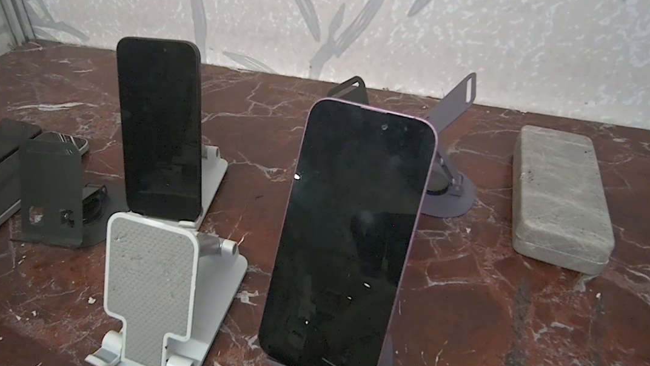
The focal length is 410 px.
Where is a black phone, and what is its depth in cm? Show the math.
Position in the image: (367, 150)
Edges: (282, 231), (404, 263)
Span in the image = sqrt((404 - 282)^2 + (263 - 231)^2) = 126 px
Physical span: about 6.9 cm
Distance from the camera = focal length * physical span / span in the image = 410 * 6.9 / 126 = 22.5 cm
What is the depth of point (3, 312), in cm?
31.7
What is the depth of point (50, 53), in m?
0.71
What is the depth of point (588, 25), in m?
0.50
